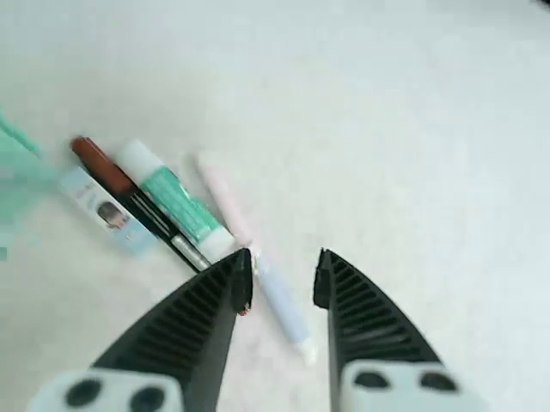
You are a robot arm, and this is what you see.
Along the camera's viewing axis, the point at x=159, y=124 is 10 inches out.
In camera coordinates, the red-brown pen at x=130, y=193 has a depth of 9 inches.
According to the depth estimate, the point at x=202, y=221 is 9 inches from the camera.
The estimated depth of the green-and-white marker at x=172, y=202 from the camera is 9 inches.
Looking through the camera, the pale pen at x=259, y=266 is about 9 inches away.
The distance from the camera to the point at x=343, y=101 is 11 inches.
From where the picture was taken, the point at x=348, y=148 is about 10 inches away.
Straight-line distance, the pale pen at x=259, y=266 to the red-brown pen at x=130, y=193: 3 inches.
